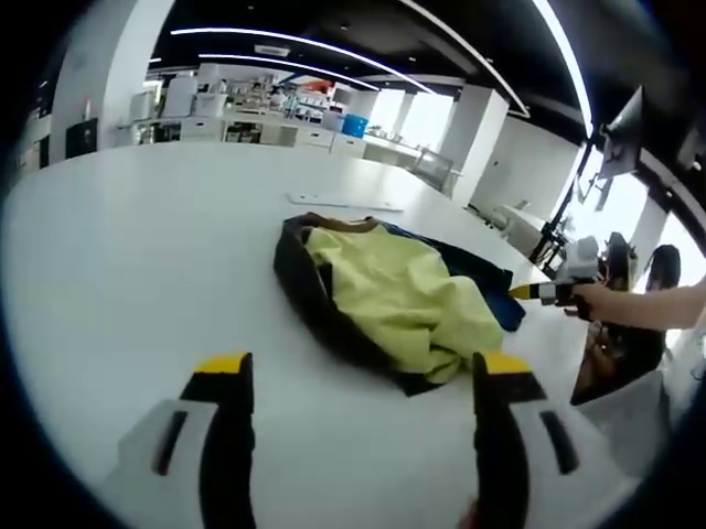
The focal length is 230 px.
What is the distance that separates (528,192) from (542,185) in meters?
0.341

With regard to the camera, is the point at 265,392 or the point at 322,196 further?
the point at 322,196

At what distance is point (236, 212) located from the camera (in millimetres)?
356

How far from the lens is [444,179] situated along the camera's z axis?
2710 millimetres

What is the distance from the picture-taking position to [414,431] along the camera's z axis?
0.521 feet

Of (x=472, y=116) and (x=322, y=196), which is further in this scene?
(x=472, y=116)

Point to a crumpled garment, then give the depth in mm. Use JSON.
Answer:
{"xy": [392, 298], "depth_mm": 265}

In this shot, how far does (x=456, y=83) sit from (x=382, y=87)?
307.5cm

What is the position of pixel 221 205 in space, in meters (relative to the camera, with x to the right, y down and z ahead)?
(-0.256, -0.099, 0.359)

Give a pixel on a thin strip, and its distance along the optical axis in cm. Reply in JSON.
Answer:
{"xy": [344, 204], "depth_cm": 51.2}

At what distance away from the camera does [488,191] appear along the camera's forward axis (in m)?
4.387

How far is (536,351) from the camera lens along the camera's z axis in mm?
291

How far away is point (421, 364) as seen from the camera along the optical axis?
0.631 ft

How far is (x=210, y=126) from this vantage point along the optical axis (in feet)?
5.214

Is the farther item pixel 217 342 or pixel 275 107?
pixel 275 107

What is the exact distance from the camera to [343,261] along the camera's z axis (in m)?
0.308

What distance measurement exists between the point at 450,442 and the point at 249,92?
693.4cm

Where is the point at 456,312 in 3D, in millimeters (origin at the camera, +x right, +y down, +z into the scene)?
(98, 55, 224)

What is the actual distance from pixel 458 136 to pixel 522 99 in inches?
65.25
